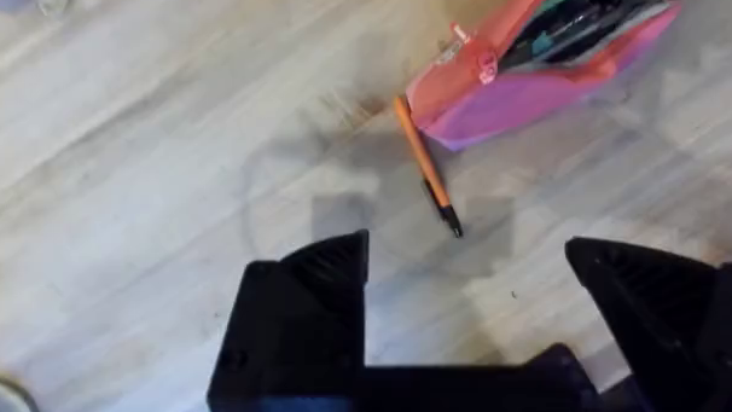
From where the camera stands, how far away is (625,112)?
426 millimetres

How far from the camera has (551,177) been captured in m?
0.427

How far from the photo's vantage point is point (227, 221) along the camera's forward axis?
1.379 ft

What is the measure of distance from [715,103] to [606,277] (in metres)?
0.375

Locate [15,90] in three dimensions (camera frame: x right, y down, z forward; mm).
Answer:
(-325, -107, 412)

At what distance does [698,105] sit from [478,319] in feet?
0.977

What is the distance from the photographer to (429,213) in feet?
1.395

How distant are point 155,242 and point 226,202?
7.8 centimetres

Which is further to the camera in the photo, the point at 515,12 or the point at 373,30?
the point at 373,30

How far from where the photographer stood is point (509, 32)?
0.334 metres

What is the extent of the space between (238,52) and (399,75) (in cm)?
15.2

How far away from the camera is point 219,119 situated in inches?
16.38

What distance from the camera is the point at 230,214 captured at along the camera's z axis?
420 millimetres

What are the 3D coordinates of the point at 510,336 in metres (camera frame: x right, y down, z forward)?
(0.143, 0.130, 0.434)

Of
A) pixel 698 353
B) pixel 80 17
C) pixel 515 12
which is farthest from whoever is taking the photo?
pixel 80 17

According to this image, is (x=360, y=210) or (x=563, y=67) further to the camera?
(x=360, y=210)

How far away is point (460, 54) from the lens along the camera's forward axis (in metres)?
0.355

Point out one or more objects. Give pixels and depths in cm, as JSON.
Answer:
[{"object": "orange pen", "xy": [423, 154], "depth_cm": 41.5}]
